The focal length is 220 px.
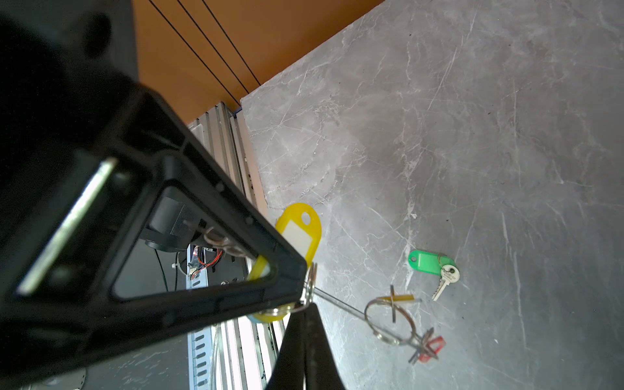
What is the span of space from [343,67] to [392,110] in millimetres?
145

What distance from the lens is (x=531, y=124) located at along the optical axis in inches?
10.73

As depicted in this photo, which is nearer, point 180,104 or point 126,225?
point 126,225

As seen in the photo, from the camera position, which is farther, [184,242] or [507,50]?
[507,50]

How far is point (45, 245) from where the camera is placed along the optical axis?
0.134 ft

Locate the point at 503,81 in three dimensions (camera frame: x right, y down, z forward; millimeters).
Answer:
(278, -139, 304)

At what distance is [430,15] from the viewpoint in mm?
394

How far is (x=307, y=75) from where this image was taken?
0.459m

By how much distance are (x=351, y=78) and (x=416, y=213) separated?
10.35 inches

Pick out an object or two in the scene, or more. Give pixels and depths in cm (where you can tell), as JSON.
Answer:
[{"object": "small ring", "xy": [308, 283]}, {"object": "green key", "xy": [428, 262], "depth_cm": 26.0}, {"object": "yellow key", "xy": [300, 232], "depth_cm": 9.9}, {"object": "red key", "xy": [430, 348], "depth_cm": 23.2}]

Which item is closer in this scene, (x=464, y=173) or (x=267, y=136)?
(x=464, y=173)

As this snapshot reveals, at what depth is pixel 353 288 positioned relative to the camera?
282 millimetres

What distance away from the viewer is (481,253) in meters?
0.245

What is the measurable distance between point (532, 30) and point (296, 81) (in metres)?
0.377

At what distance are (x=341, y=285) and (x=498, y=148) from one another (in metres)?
0.259

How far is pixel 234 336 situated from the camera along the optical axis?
0.319m

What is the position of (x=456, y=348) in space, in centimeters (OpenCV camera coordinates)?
(15.7, 15.5, 22.6)

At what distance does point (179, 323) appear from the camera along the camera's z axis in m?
0.057
